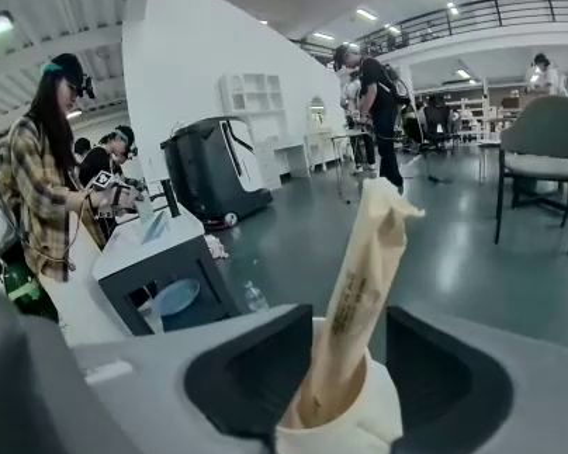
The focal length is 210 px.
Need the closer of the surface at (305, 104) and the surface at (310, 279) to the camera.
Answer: The surface at (310, 279)
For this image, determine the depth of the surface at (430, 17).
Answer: Around 306 cm
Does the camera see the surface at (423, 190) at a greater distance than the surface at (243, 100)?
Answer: No
